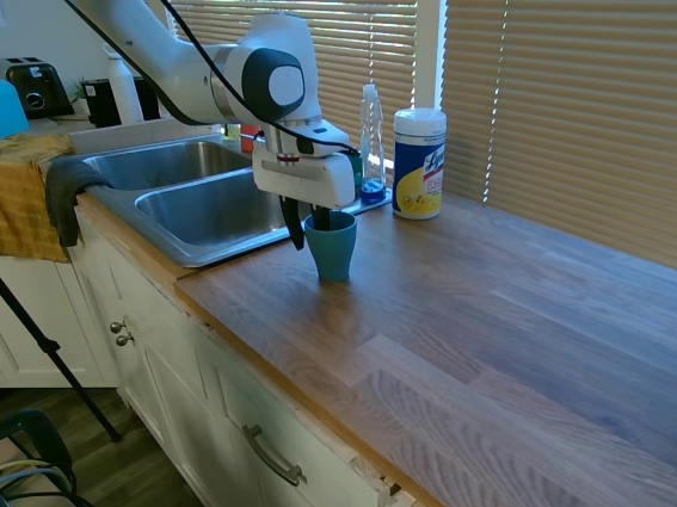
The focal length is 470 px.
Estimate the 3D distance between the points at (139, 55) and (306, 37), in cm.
20.7
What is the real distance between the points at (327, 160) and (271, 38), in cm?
16.1
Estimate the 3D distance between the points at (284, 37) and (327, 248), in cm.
31.1
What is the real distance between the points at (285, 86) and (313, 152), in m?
0.093
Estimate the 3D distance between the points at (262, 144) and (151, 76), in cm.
19.7
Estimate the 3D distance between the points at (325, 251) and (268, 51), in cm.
31.0
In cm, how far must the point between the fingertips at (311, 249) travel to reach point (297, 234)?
3.5
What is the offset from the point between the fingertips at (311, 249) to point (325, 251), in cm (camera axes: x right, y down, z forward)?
2.7, 0.4, -2.4
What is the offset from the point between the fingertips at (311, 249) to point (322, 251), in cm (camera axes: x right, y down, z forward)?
2.4, 0.4, -2.9
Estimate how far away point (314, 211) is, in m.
0.731
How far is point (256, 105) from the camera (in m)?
0.562
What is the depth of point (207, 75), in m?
0.562
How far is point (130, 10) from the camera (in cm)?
50.6
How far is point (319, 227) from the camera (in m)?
0.739
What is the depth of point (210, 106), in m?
0.583
